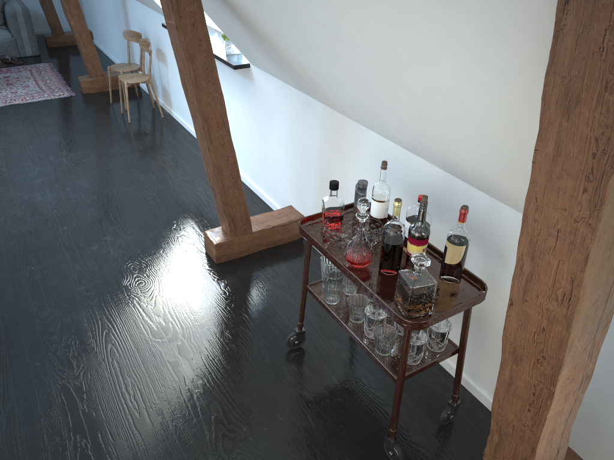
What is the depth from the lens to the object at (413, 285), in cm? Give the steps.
Opposite edges: (421, 253), (411, 318)
Real size across the view ≈ 21.9 cm
Size in pixels = √((421 - 411)² + (318 - 253)²) = 66 px
Focal length ≈ 530 px
Depth = focal length · real size / size in pixels = 530 · 21.9 / 66 = 175.9 cm
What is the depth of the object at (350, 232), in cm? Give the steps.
Opposite edges: (322, 231), (383, 230)
Real size across the view ≈ 24.5 cm
Size in pixels = √((383 - 322)² + (231 - 230)²) = 61 px
Depth = focal length · real size / size in pixels = 530 · 24.5 / 61 = 212.9 cm
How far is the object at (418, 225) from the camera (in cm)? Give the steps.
Opposite edges: (421, 194), (422, 252)
Real size across the view ≈ 22.4 cm
Size in pixels = √((422 - 421)² + (252 - 194)²) = 58 px
Depth = focal length · real size / size in pixels = 530 · 22.4 / 58 = 204.7 cm
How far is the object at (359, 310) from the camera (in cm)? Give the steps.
Opposite edges: (358, 293), (358, 323)
Real size across the view ≈ 12.6 cm
Size in pixels = 323 - 293 = 30 px
Depth = focal length · real size / size in pixels = 530 · 12.6 / 30 = 222.6 cm
